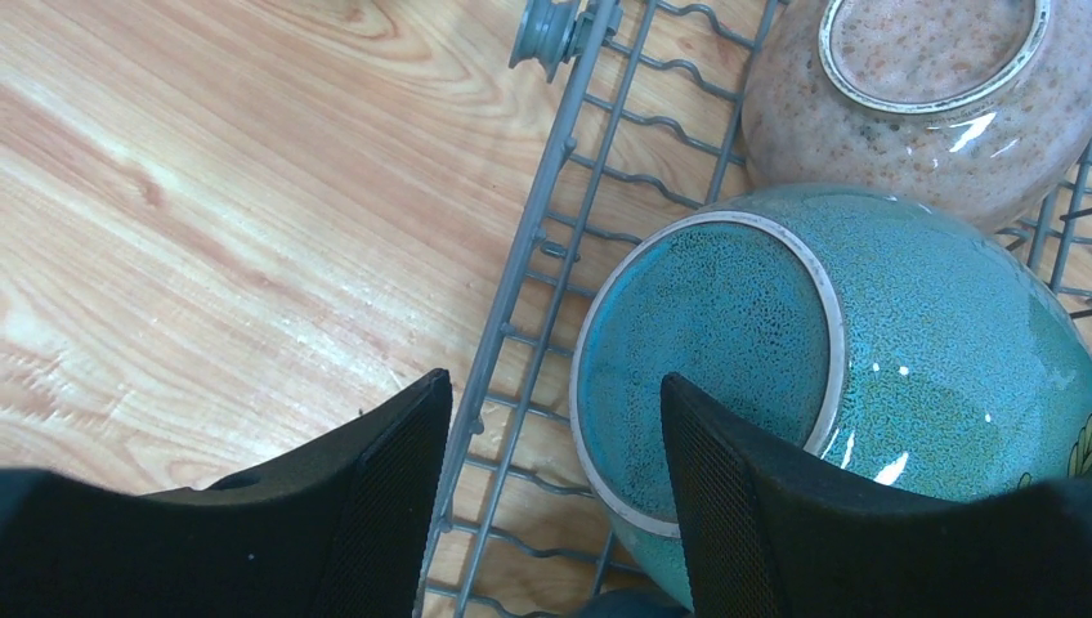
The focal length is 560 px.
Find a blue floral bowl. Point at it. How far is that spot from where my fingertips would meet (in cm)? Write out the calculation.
Where the fingertips would meet: at (553, 384), depth ~ 14.9 cm
Blue floral bowl: at (828, 301), depth ~ 13.0 cm
Forward = object depth - fingertip depth = 13.0 - 14.9 = -1.9 cm
Right of the fingertips ~ 6.5 cm
Down from the fingertips ~ -2.2 cm
Total distance = sqrt(forward**2 + right**2 + down**2) = sqrt((-1.9)**2 + 6.5**2 + (-2.2)**2) = 7.1 cm
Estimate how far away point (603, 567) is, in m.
0.257
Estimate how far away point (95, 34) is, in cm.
22.6
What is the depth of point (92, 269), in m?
0.223
